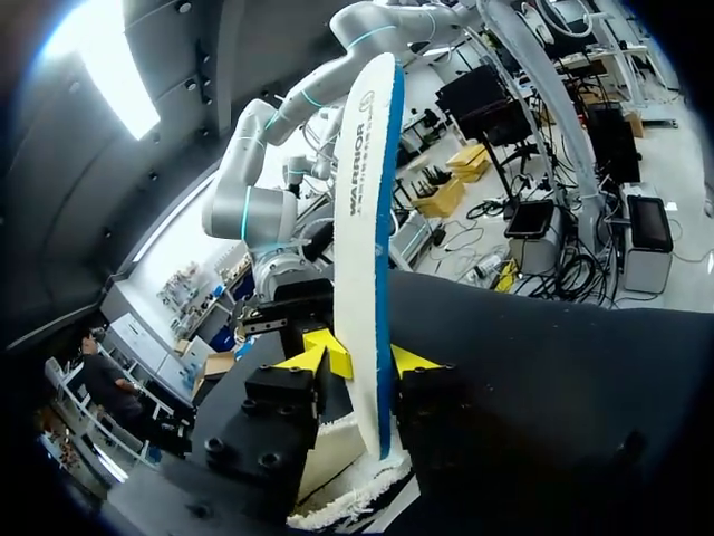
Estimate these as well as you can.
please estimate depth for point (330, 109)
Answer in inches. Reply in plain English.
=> About 48.9 inches from the camera.
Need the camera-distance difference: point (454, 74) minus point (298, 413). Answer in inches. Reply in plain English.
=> About 176.8 inches further away.
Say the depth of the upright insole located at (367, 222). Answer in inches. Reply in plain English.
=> Looks like 4.1 inches.
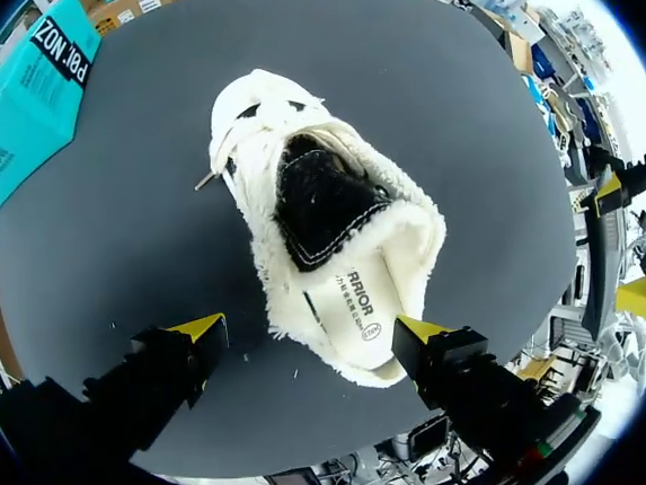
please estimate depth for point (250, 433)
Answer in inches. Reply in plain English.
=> About 6.9 inches from the camera.
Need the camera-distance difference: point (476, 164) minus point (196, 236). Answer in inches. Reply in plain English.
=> About 2.3 inches further away.
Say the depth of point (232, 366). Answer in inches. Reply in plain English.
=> Looks like 7.0 inches.
